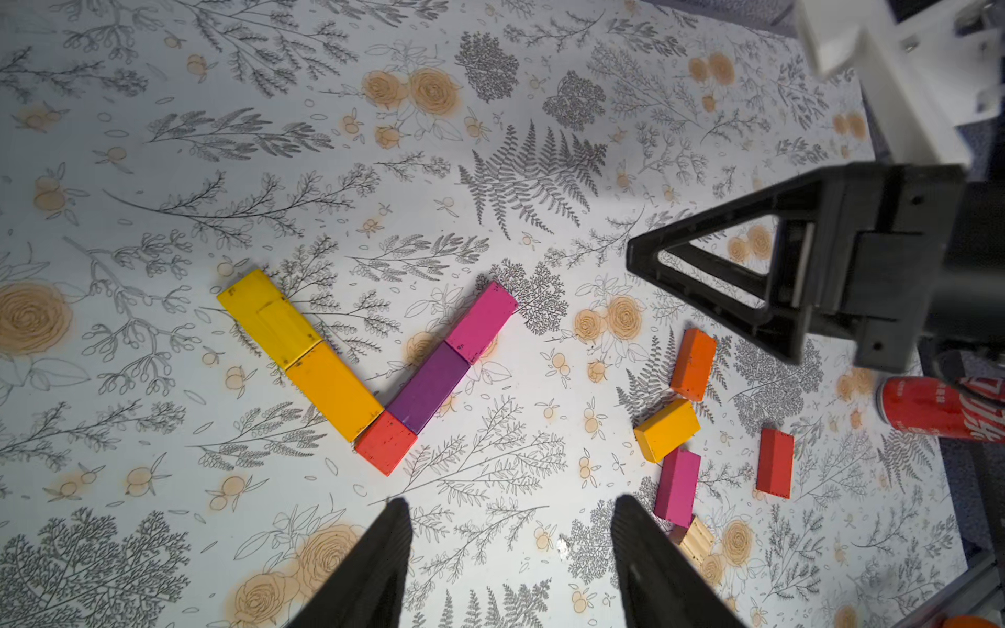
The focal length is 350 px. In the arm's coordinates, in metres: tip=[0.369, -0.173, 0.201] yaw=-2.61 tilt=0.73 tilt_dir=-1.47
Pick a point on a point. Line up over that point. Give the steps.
Point: pixel (386, 443)
Spot straight below the gripper: (424, 432)
Offset right in the picture ≈ -0.026 m
Offset up in the picture ≈ -0.006 m
Picture right, in the arm's axes = (cos(yaw), sin(yaw)) = (cos(-2.61), sin(-2.61)) = (-0.862, -0.507)
Picture up, in the arm's axes = (-sin(yaw), cos(yaw)) = (0.507, -0.862)
Move = offset right * picture right + offset up * picture up = -0.026 * (-0.862, -0.507) + (-0.006) * (0.507, -0.862) = (0.019, 0.018) m
Target = tip + move = (0.369, -0.173) + (0.019, 0.018) = (0.388, -0.155) m
Distance to move = sqrt(0.019^2 + 0.018^2) = 0.026 m
Lined up to begin with (within 0.02 m)? 0.026 >= 0.02, so no
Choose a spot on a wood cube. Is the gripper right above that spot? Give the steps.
Wood cube: pixel (696, 540)
Spot straight below the gripper: (424, 432)
Offset right in the picture ≈ 0.243 m
Offset up in the picture ≈ -0.100 m
Picture right, in the arm's axes = (cos(yaw), sin(yaw)) = (cos(-2.61), sin(-2.61)) = (-0.862, -0.507)
Picture up, in the arm's axes = (-sin(yaw), cos(yaw)) = (0.507, -0.862)
Move = offset right * picture right + offset up * picture up = 0.243 * (-0.862, -0.507) + (-0.100) * (0.507, -0.862) = (-0.260, -0.037) m
Target = tip + move = (0.369, -0.173) + (-0.260, -0.037) = (0.109, -0.210) m
Distance to move = sqrt((-0.260)^2 + (-0.037)^2) = 0.263 m
Lined up (within 0.02 m)? 0.263 >= 0.02, so no
